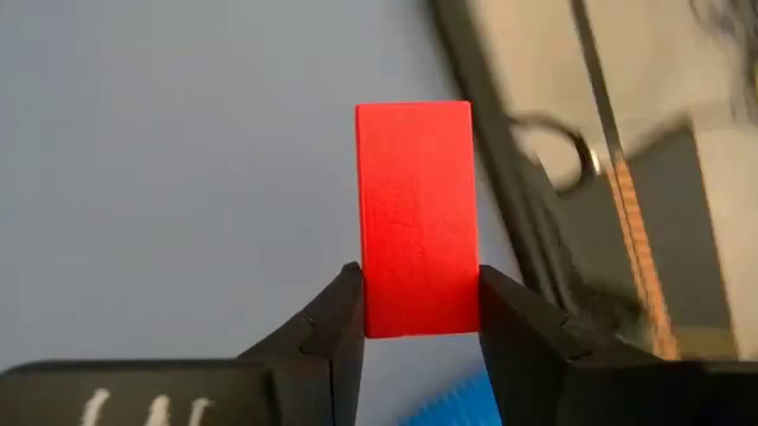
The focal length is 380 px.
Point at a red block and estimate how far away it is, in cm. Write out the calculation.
Position in the image: (417, 189)
Endpoints: (412, 103), (424, 333)
Apparent size = √((424 − 412)² + (333 − 103)²) = 230 px
Real size ≈ 5.5 cm
Depth = focal length × real size ÷ apparent size = 380 × 5.5 ÷ 230 = 9.1 cm
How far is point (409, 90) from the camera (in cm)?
21.7
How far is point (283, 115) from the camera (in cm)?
19.3
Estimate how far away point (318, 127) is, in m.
0.20
